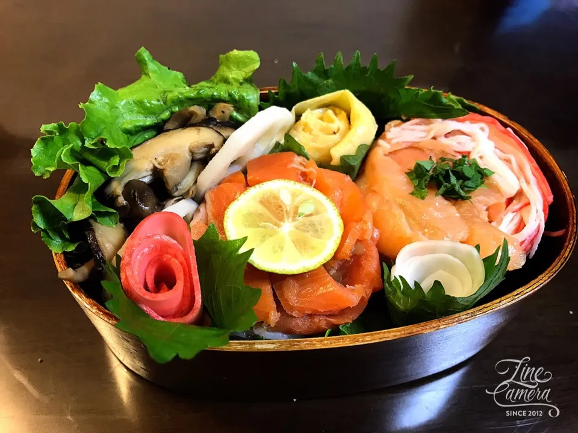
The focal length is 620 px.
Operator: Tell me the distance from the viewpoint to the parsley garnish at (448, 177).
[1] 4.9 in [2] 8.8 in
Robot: [2]
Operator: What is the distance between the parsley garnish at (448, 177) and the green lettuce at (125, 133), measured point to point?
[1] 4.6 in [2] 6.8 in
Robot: [1]
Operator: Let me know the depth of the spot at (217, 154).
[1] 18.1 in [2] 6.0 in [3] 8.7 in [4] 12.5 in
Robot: [3]
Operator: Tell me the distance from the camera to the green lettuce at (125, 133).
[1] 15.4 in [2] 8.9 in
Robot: [2]
